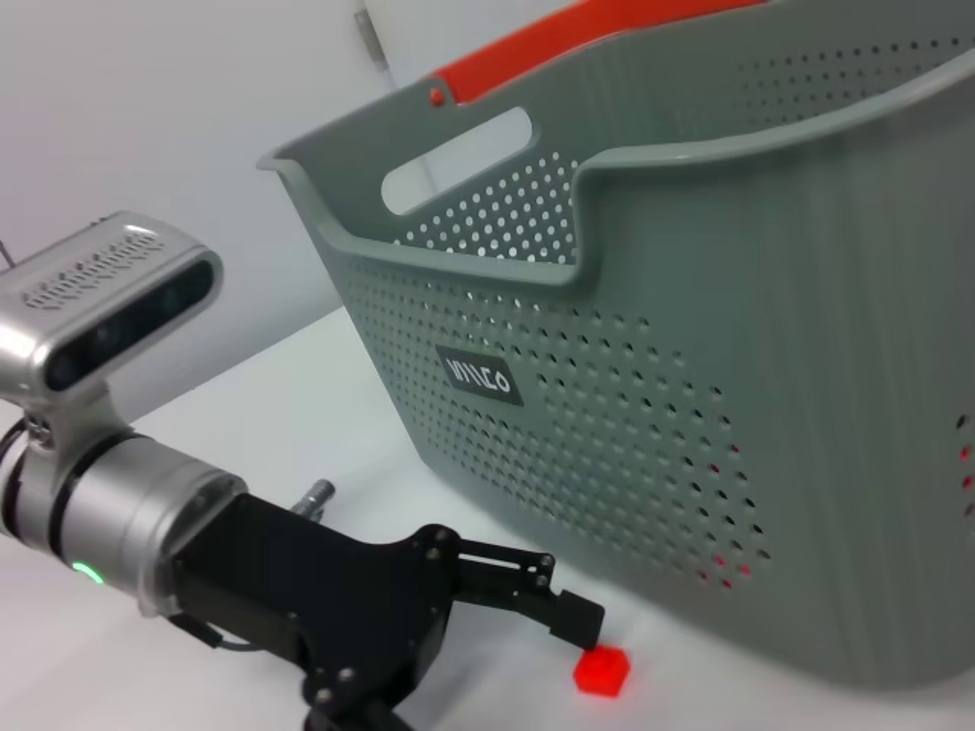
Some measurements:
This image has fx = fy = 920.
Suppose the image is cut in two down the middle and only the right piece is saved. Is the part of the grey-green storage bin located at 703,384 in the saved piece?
yes
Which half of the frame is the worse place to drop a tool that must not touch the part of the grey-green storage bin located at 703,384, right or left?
right
